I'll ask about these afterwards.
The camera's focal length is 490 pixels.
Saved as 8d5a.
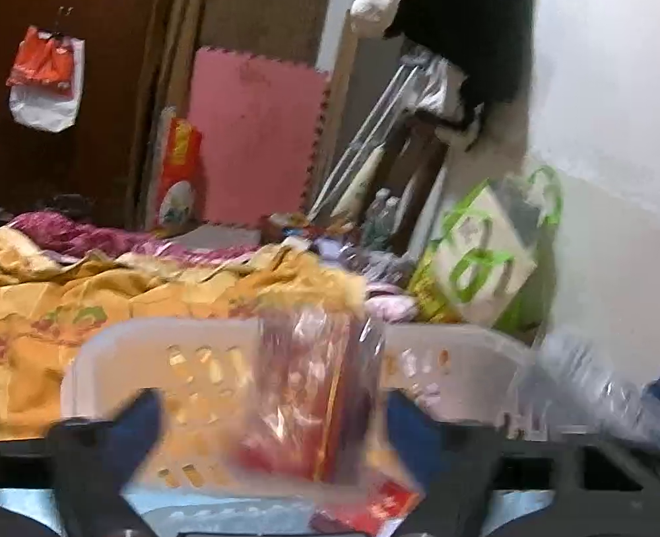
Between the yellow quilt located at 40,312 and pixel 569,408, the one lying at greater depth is the yellow quilt located at 40,312.
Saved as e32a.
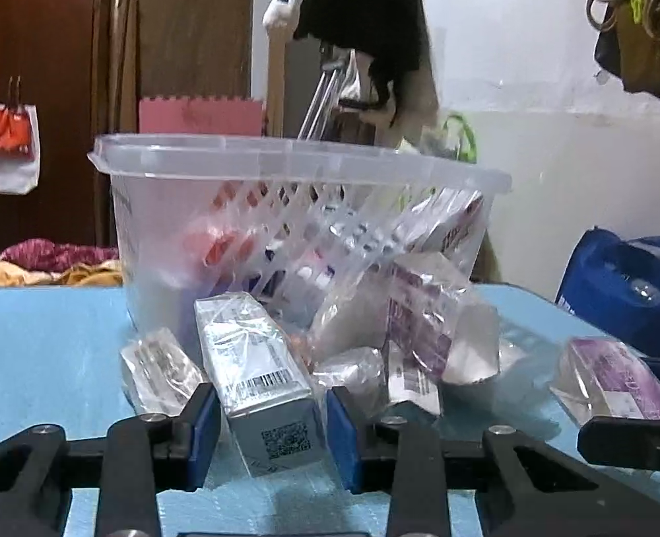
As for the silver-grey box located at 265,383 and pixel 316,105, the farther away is pixel 316,105.
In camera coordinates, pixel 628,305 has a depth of 0.625 metres.
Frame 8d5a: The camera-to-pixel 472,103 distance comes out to 1.205 metres.
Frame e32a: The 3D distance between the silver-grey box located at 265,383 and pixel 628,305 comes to 0.670 metres.
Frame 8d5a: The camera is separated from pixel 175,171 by 2.303 metres.
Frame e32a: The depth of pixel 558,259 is 0.949 metres.
